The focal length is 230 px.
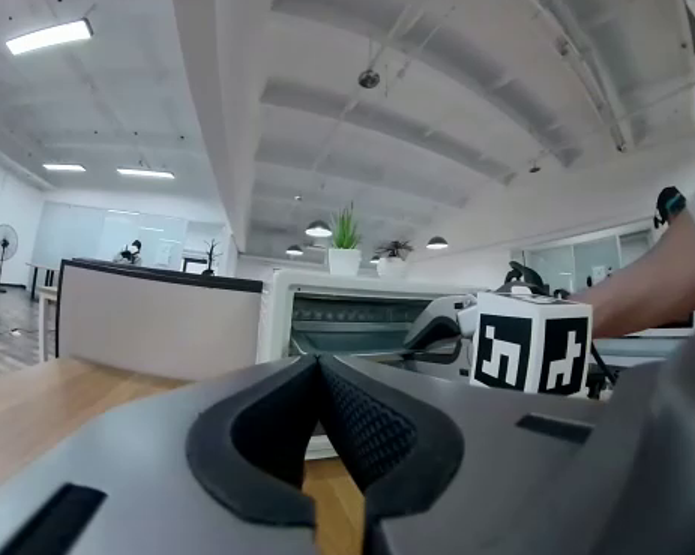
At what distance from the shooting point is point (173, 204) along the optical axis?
3.788 m

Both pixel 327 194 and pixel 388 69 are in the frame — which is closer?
pixel 388 69

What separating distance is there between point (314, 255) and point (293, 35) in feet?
16.965

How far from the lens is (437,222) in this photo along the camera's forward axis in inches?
243.73

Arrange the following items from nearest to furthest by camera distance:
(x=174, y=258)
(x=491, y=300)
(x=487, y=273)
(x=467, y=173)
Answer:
(x=491, y=300) → (x=174, y=258) → (x=467, y=173) → (x=487, y=273)

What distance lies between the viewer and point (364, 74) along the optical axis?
154.1cm

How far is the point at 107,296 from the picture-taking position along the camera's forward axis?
363 millimetres

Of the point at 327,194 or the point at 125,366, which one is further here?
the point at 327,194

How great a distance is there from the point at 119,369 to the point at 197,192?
4898 mm

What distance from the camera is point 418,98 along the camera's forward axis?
258.8 cm

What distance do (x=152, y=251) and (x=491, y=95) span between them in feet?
20.883

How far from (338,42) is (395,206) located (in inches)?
163.06

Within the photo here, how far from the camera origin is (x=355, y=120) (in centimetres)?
296.8

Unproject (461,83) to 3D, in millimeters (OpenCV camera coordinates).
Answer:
(1484, -2275, 2062)

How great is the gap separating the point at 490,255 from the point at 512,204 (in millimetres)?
1313

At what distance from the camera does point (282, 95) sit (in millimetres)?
2506

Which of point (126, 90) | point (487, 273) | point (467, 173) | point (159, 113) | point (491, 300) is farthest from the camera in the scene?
point (487, 273)

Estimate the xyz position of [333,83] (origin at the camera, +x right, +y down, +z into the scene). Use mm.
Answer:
(-102, -2579, 2378)

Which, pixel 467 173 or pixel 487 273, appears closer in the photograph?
pixel 467 173

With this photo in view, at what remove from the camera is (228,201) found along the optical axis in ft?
9.078

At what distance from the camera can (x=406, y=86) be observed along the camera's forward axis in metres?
2.386

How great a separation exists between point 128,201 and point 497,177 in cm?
808.4

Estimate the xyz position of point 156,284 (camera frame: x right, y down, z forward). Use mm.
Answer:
(-436, 29, 419)
